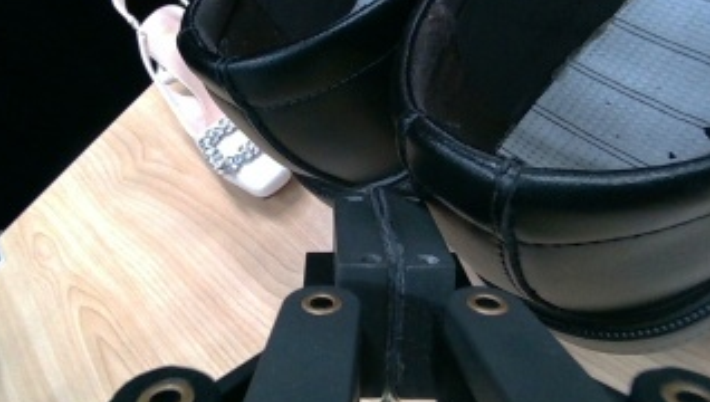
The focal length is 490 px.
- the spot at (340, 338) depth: 6 cm
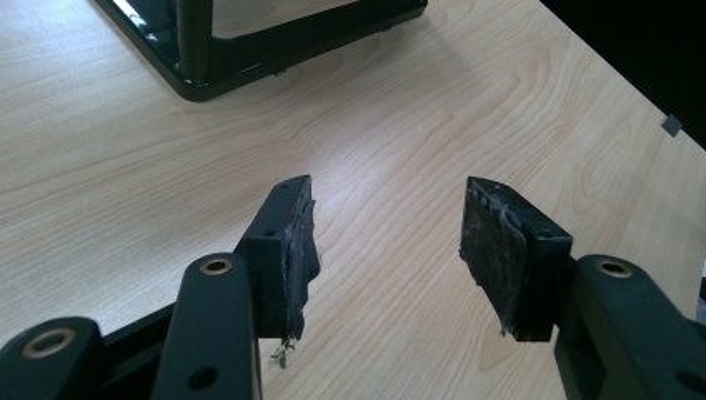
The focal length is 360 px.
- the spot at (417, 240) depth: 23 cm
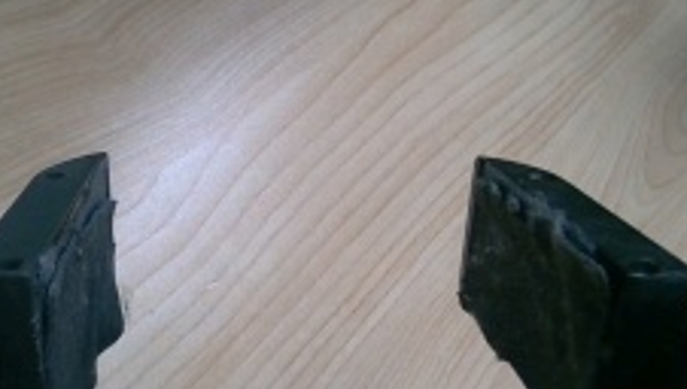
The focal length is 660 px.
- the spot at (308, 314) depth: 20 cm
